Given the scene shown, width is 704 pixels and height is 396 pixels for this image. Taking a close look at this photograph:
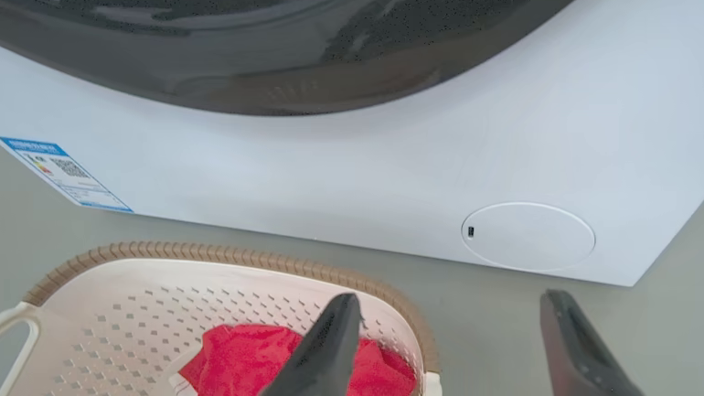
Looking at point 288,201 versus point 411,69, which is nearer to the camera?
point 411,69

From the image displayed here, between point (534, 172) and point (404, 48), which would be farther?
point (534, 172)

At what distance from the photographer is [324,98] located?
251mm

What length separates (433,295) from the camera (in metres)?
0.416

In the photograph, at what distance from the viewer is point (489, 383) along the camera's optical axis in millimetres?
362

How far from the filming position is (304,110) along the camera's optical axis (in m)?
0.268

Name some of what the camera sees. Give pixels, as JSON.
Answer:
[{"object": "basket", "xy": [224, 251]}]

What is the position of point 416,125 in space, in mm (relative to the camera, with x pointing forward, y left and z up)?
(280, -40, 44)

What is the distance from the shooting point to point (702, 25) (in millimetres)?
166

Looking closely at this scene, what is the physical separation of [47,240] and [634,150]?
638mm

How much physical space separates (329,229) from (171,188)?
0.507 feet

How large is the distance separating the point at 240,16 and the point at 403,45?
0.260 feet

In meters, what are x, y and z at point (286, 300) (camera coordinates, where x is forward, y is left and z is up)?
(0.373, 0.052, -0.084)

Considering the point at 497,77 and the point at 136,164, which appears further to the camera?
the point at 136,164

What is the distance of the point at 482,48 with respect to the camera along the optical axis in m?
0.189

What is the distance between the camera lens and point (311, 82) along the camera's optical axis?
0.245 metres

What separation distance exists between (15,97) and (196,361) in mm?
254

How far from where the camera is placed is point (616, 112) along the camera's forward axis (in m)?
0.220
